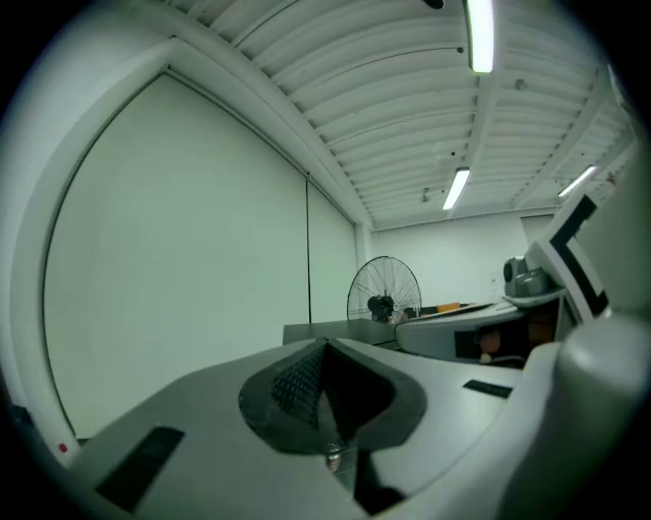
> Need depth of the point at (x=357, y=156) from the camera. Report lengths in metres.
1.871
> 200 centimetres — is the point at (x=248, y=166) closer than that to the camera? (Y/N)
Y
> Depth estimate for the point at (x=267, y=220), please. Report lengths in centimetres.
114.7
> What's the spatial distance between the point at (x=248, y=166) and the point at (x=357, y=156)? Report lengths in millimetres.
1532
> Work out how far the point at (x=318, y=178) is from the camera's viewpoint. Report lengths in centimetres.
189.1
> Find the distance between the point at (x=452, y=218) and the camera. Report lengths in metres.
3.125
